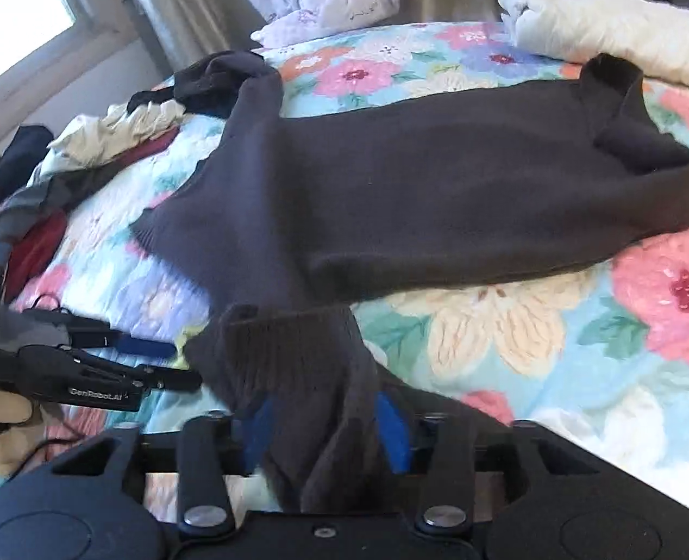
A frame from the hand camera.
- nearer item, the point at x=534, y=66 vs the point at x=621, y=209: The point at x=621, y=209
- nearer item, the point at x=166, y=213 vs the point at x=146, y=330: The point at x=146, y=330
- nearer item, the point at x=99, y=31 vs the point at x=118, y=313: The point at x=118, y=313
